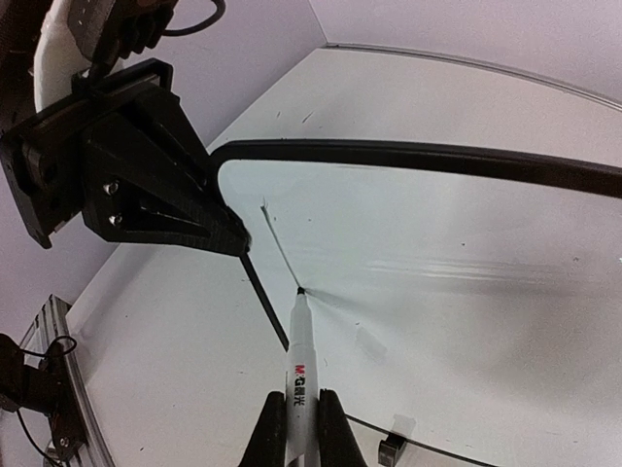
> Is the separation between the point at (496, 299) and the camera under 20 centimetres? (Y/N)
Y
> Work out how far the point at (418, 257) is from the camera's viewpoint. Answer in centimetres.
9 centimetres
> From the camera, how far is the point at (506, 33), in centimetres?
35 centimetres
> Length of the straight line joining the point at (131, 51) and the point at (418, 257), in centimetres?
12 centimetres
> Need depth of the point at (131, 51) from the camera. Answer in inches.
4 inches
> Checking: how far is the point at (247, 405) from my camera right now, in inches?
11 inches
